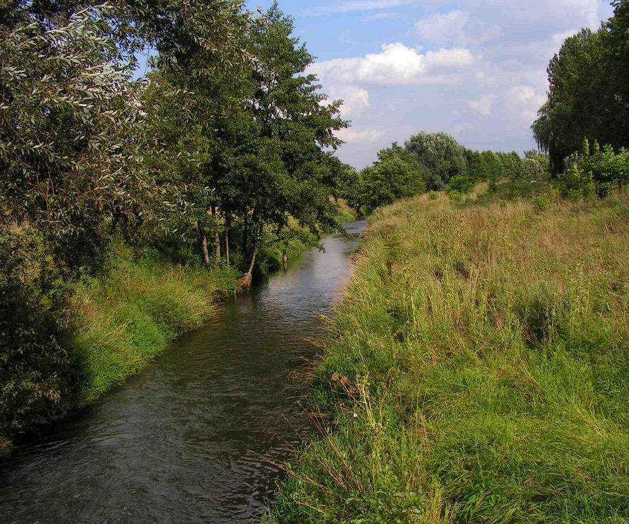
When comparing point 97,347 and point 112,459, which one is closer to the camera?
point 112,459

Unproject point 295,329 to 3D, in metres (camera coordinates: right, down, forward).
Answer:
(-0.57, 1.99, 13.78)

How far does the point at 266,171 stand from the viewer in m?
17.9

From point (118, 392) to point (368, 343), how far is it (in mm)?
5595

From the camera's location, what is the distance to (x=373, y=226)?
29.8 meters

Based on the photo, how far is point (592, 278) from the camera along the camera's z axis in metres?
7.25

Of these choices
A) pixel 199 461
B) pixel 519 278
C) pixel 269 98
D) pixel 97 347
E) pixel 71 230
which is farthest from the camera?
pixel 269 98

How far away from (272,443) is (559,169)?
42.9 m

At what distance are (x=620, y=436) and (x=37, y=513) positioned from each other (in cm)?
647

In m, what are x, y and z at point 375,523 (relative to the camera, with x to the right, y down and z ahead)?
(0.49, 2.11, 3.77)

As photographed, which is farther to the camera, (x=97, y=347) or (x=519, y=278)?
(x=97, y=347)

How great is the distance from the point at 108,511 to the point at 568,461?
203 inches

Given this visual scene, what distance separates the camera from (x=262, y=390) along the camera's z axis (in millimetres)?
9359

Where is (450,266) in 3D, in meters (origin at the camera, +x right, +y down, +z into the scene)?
(2.95, 0.09, 10.14)

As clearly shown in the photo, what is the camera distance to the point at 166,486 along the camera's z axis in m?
6.18

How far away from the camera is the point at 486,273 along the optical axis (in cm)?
879

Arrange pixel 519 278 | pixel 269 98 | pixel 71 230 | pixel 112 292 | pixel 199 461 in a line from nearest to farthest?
pixel 71 230
pixel 199 461
pixel 519 278
pixel 112 292
pixel 269 98

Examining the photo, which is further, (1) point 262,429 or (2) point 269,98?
(2) point 269,98

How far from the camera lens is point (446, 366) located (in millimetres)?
6328

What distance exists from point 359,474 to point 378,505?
479mm

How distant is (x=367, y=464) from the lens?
429 cm

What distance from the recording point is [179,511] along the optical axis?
568cm

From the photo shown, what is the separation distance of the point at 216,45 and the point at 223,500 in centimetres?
611
